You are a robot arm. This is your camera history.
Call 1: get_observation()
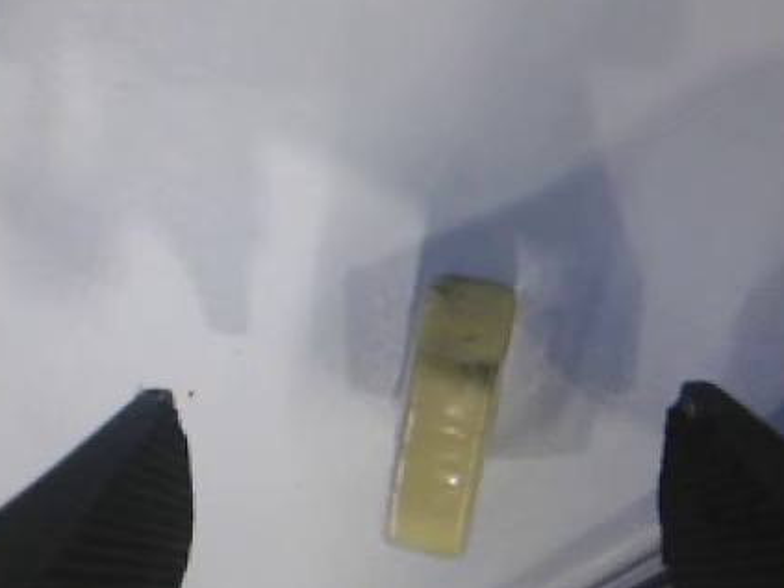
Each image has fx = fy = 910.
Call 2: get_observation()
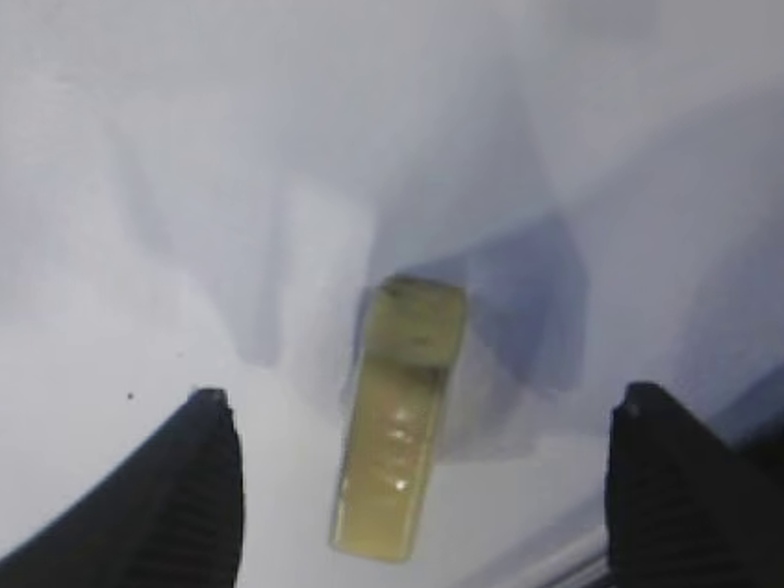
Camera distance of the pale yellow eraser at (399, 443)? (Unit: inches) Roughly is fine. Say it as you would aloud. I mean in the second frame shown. Five inches.
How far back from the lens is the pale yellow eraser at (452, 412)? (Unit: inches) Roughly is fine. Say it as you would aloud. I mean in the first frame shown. Five inches.
